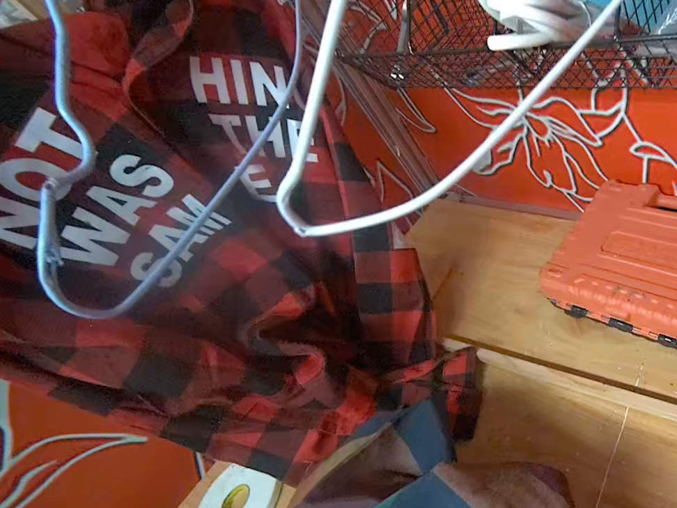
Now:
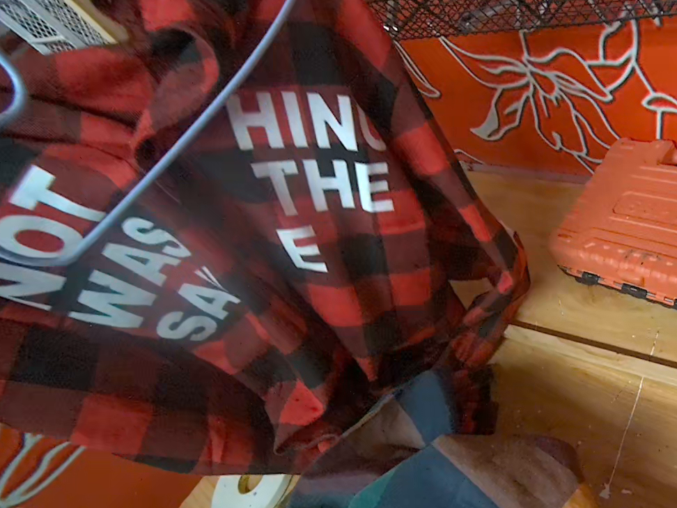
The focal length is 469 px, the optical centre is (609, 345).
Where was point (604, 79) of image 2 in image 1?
[594, 127]
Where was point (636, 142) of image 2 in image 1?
[623, 185]
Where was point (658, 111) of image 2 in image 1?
[644, 158]
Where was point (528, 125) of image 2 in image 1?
[521, 163]
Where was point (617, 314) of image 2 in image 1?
[603, 346]
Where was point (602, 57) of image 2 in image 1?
[593, 107]
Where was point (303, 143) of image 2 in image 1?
moved
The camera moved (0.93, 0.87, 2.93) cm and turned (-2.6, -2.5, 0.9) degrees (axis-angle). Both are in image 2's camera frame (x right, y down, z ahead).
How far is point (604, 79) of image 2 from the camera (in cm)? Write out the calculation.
In image 1: (594, 127)
Lens distortion: small, but non-square pixels can throw off triangulation
Depth ≈ 57.9 cm
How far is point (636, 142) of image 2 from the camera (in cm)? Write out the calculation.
In image 1: (623, 185)
Lens distortion: small, but non-square pixels can throw off triangulation
Depth ≈ 60.9 cm
